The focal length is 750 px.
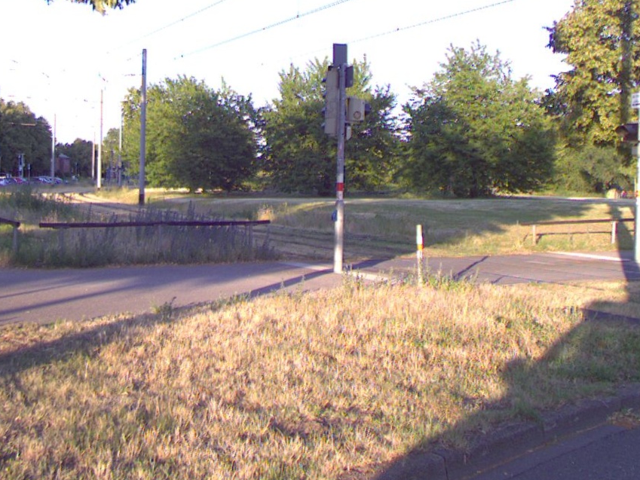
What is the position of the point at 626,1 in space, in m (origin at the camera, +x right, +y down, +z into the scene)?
(8.30, -6.33, 21.65)

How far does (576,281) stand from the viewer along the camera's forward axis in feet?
42.0

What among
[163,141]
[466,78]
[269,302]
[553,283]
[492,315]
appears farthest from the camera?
[163,141]

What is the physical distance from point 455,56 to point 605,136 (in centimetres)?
2755

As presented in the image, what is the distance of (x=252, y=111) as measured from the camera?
52294 mm

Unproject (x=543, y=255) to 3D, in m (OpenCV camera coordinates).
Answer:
(4.90, 0.30, 17.76)

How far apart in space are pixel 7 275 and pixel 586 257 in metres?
12.4

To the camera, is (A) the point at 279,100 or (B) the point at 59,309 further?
(A) the point at 279,100

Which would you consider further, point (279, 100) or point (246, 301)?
point (279, 100)

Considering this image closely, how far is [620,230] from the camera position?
22427mm

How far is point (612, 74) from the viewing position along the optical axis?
2595 centimetres

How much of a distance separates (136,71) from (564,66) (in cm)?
2580

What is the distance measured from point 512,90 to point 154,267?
1587 inches

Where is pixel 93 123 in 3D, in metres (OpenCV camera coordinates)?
(-19.48, -9.58, 61.87)

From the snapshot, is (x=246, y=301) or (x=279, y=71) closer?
(x=246, y=301)

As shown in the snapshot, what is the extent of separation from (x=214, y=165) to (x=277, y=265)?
40606mm

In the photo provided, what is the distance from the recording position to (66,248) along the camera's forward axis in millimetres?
12289

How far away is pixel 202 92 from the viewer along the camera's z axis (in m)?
50.3

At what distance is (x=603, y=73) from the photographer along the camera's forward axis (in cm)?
2488

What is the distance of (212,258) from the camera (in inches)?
545

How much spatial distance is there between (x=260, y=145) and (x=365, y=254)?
37009 mm

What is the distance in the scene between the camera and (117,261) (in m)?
12.5

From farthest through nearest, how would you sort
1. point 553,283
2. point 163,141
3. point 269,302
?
point 163,141 > point 553,283 > point 269,302
